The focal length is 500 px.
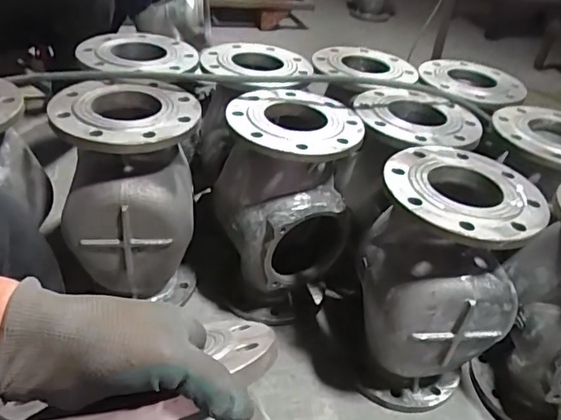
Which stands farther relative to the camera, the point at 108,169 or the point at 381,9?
the point at 381,9

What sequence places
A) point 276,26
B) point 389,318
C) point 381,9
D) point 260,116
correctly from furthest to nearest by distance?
point 381,9 → point 276,26 → point 260,116 → point 389,318

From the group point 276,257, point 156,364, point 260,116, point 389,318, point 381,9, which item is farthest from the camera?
point 381,9

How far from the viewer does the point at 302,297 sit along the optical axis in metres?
0.939

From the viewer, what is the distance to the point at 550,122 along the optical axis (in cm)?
86.6

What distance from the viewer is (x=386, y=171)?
675 mm

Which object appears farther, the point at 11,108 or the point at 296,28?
the point at 296,28

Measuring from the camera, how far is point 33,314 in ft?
0.910

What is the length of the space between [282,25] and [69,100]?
5.655ft

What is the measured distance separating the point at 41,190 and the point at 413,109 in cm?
65.9

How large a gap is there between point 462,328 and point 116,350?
0.518m

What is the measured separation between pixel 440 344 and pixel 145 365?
1.689 ft

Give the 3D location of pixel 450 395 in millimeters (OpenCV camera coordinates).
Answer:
(279, 305, 814)

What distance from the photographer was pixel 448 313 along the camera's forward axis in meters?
0.651

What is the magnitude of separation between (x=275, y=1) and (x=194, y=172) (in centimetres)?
135.5

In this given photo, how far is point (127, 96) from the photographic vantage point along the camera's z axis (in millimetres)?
774

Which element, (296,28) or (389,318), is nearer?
(389,318)

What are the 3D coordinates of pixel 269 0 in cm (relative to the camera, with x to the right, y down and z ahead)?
(-4.8, -95.0, 224.6)

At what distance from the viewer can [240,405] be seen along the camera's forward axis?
0.312 m

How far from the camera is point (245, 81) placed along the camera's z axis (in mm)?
852

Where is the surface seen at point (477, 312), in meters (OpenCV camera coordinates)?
(0.260, 0.135, 0.654)

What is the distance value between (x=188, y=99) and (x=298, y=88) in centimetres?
20.4

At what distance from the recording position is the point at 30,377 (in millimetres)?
281
